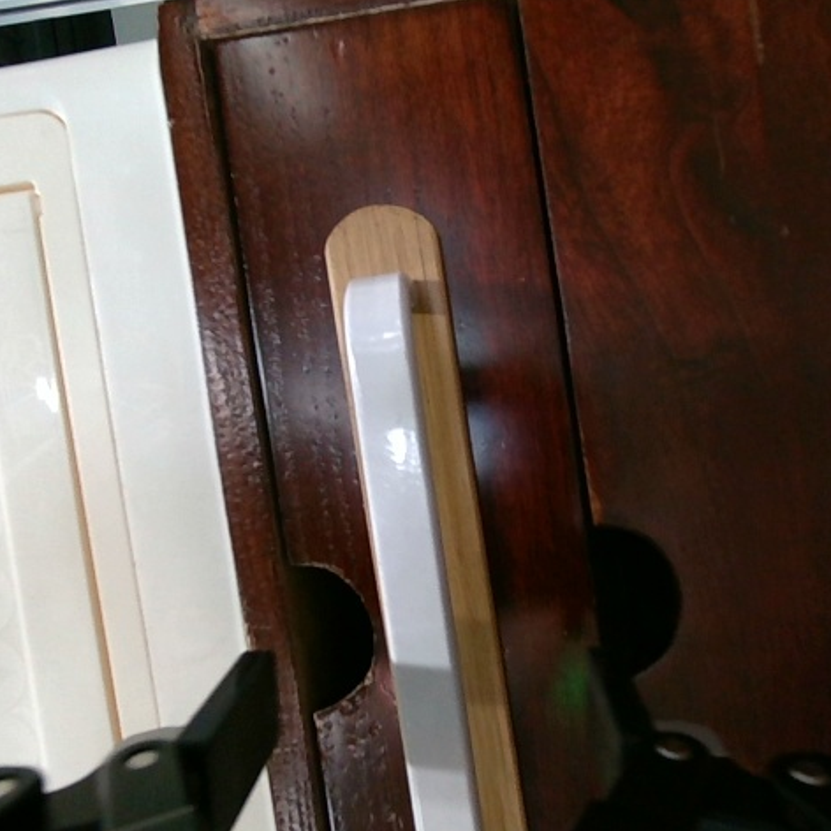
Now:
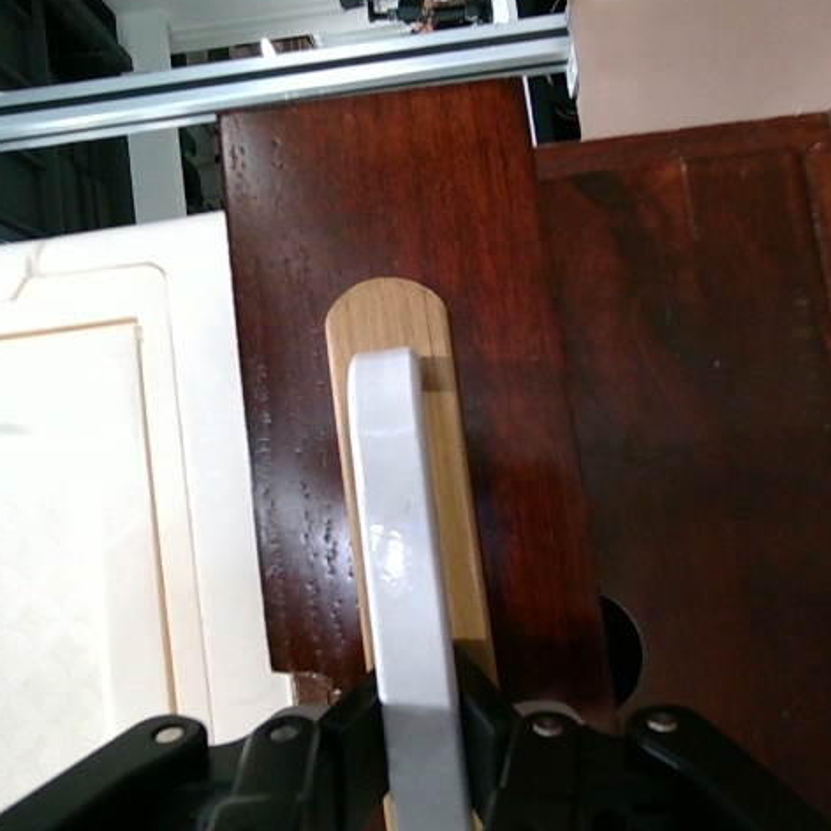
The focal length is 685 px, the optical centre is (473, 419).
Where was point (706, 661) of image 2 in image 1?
[760, 611]
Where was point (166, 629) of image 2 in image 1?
[92, 573]
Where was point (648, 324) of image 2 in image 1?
[695, 179]
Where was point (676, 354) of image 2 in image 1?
[732, 219]
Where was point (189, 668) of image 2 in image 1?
[122, 619]
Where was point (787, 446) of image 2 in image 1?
out of view
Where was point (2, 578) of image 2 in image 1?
out of view
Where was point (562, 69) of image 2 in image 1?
out of view
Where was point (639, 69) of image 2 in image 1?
out of view
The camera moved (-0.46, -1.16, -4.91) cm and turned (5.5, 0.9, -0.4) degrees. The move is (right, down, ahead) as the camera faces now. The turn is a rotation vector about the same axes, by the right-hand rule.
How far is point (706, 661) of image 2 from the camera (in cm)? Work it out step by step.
In image 1: (760, 611)
Lens distortion: small
Corrected for the turn = (760, 611) rotated by (-5.5, -0.9, 0.4) degrees = (755, 685)
Disparity in x = 755 - 706 = 49 px
Pixels from centre = 755 - 473 = 282 px
Depth = (focal length * move right - pixels from centre * move ahead) / disparity = (685 * (-0.46) - 282 * (-4.91)) / 49 = (-315.1 - (-1384.62)) / 49 = 1069.52 / 49 = 21.8 cm
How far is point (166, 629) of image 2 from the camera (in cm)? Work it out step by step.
In image 1: (92, 573)
Lens distortion: small
Corrected for the turn = (92, 573) rotated by (-5.5, -0.9, 0.4) degrees = (66, 643)
Disparity in x = 66 - 166 = -100 px
Pixels from centre = 66 - 473 = -407 px
Depth = (focal length * move right - pixels from centre * move ahead) / disparity = (685 * (-0.46) - (-407) * (-4.91)) / (-100) = (-315.1 - 1998.37) / (-100) = -2313.47 / (-100) = 23.1 cm
